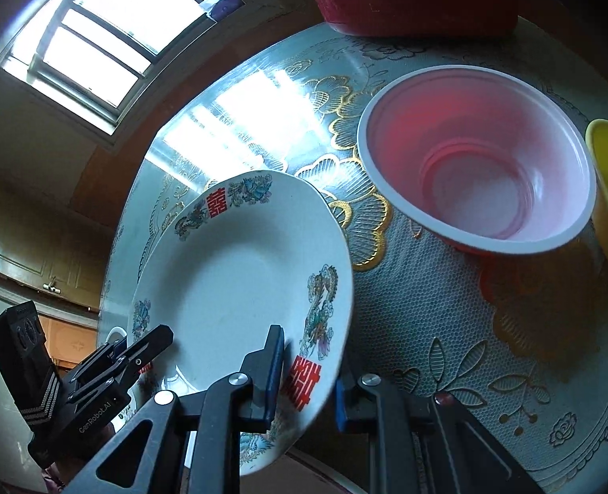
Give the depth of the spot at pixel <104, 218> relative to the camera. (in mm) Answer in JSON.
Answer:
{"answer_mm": 1719}
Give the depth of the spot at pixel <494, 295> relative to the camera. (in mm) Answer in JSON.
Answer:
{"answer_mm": 96}
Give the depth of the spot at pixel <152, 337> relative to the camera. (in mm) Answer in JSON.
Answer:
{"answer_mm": 158}
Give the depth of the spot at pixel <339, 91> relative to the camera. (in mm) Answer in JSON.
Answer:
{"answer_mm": 223}
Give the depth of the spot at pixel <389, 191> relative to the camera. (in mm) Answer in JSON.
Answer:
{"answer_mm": 84}
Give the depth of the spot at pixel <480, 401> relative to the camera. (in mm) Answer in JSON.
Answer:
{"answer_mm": 78}
